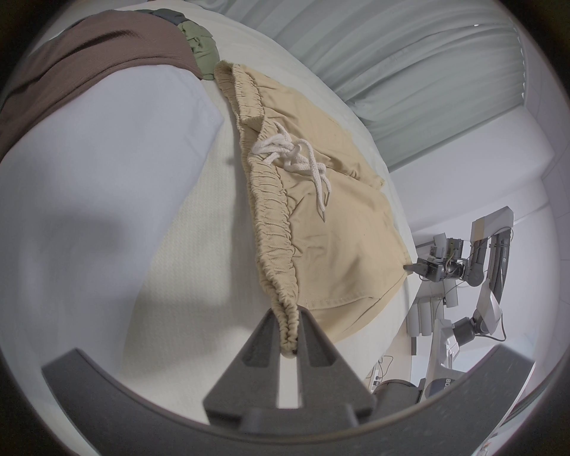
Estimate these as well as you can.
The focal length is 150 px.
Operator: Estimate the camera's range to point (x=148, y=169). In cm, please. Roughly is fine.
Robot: 6 centimetres, roughly.
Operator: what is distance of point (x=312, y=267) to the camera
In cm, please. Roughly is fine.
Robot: Depth: 13 centimetres.
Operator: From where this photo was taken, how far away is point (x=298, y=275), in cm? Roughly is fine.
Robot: It's 11 centimetres away.
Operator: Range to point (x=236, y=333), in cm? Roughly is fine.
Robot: Close to 8 centimetres.
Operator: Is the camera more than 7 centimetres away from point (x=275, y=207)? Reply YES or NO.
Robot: YES
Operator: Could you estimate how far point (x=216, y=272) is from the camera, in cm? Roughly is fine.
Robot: 9 centimetres.
